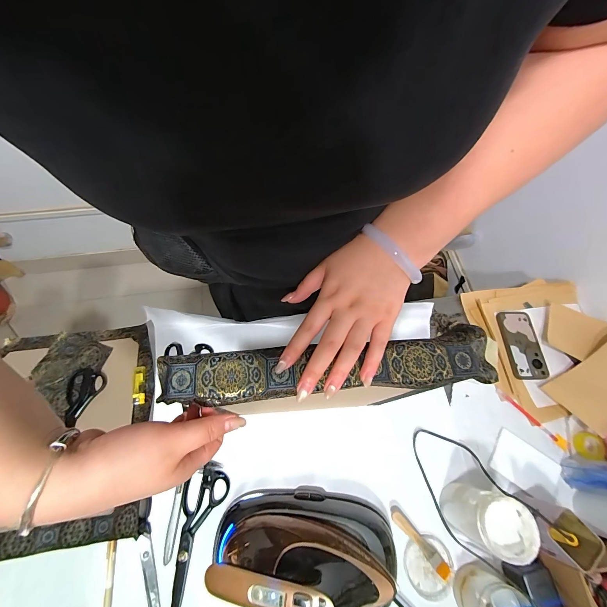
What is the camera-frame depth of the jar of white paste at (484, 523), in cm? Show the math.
Opposite edges: (443, 487), (539, 551)
True size parallel to the image plane ≈ 19.1 cm
Size in pixels = √((539 - 443)² + (551 - 487)²) = 115 px
Focal length ≈ 290 px
Distance from the camera = focal length × true size / size in pixels = 290 × 19.1 / 115 = 48.2 cm
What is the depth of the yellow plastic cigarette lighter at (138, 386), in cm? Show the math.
Opposite edges: (139, 366), (138, 405)
True size parallel to the image plane ≈ 8.2 cm
Size in pixels = √((139 - 138)² + (405 - 366)²) = 39 px
Distance from the camera = focal length × true size / size in pixels = 290 × 8.2 / 39 = 61.0 cm
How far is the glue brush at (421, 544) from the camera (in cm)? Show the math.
Opposite edges: (390, 506), (451, 579)
True size parallel to the image plane ≈ 16.8 cm
Size in pixels = √((451 - 390)² + (579 - 506)²) = 95 px
Distance from the camera = focal length × true size / size in pixels = 290 × 16.8 / 95 = 51.3 cm
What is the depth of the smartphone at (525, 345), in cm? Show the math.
Opposite edges: (510, 311), (533, 379)
True size parallel to the image plane ≈ 16.8 cm
Size in pixels = √((533 - 510)² + (379 - 311)²) = 72 px
Distance from the camera = focal length × true size / size in pixels = 290 × 16.8 / 72 = 67.7 cm
